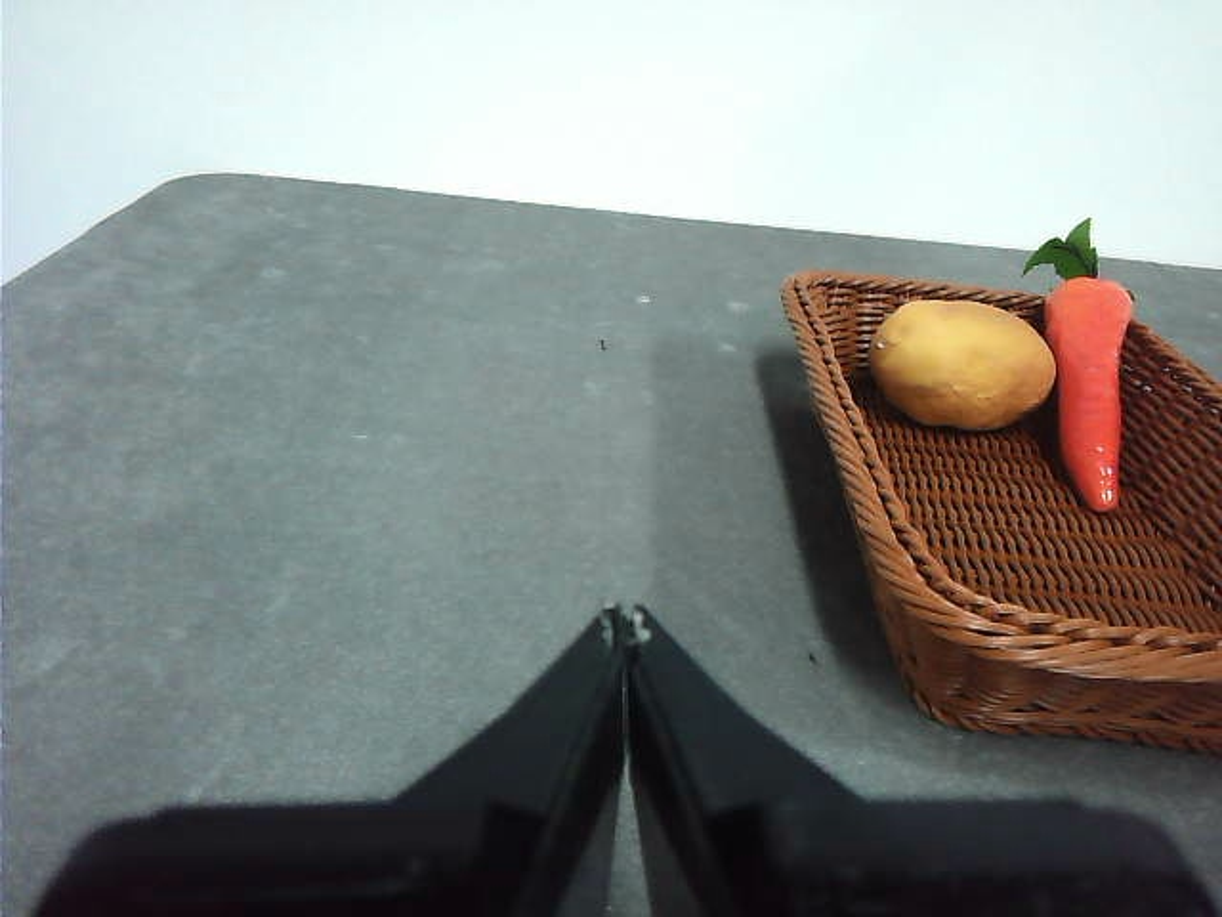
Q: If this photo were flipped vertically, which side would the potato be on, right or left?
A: Right
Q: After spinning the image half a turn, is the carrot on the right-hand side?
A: No
